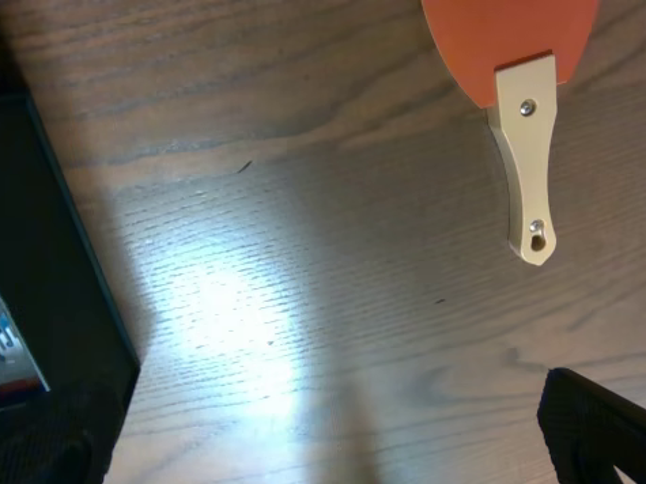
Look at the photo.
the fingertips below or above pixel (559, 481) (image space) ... Above
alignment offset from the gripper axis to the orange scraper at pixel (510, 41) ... Right by 0.095m / up by 0.072m
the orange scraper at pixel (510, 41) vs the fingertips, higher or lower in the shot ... Higher
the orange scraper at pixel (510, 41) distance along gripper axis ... 0.182m
